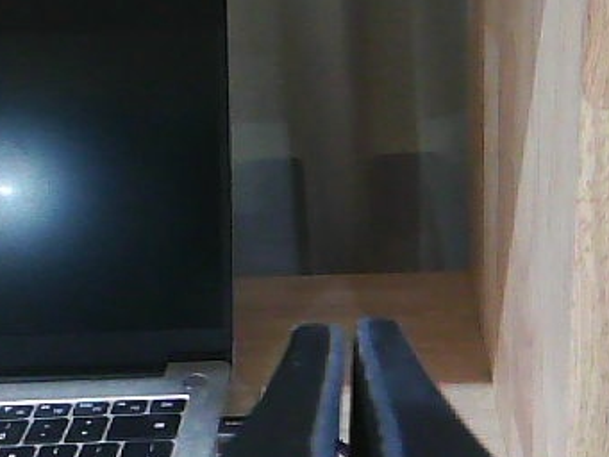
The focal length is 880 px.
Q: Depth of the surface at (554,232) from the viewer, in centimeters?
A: It's roughly 28.4 cm from the lens.
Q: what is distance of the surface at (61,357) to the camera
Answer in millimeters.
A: It's roughly 489 mm from the lens.
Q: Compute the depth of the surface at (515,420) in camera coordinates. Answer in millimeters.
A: Looks like 380 mm.
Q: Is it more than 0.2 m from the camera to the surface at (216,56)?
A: yep
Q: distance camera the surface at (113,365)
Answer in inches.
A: Roughly 19.2 in.
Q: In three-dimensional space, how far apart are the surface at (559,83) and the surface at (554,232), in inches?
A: Somewhere around 2.0 in.
